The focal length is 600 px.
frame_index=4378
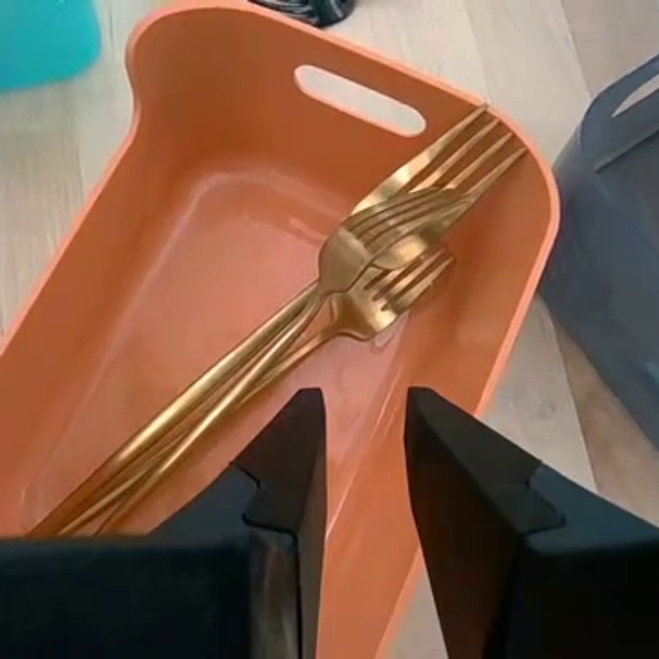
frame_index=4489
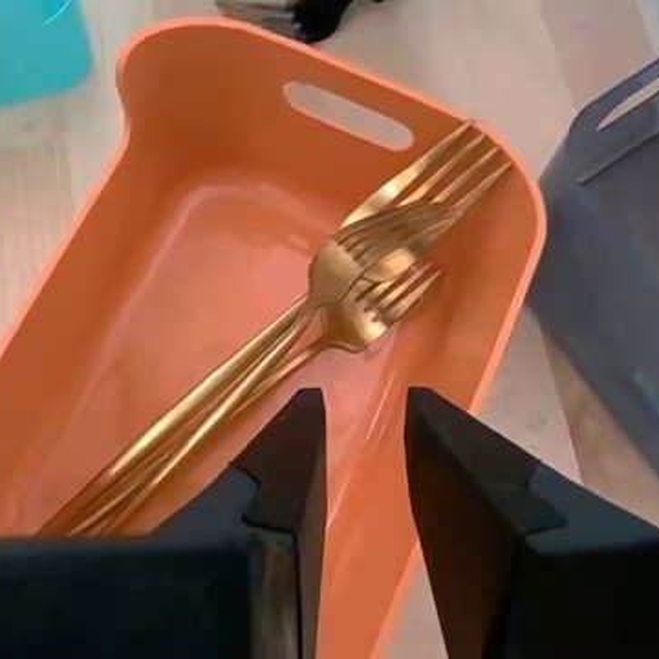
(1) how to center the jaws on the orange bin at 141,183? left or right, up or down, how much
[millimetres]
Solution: left 72, up 28
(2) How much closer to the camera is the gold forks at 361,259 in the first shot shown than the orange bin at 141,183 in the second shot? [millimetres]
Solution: 35
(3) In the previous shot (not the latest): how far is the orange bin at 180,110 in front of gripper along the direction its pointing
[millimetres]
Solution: 137
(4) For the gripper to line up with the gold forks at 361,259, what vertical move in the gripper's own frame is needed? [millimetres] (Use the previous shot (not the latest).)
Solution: up 9
